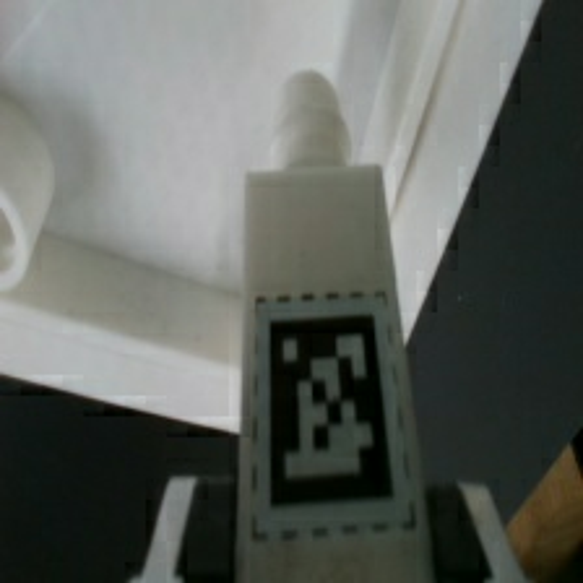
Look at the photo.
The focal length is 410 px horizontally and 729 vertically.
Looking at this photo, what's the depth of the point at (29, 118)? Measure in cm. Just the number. 15.4
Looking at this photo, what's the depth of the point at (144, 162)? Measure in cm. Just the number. 16.4
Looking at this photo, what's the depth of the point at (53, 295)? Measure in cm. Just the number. 16.4
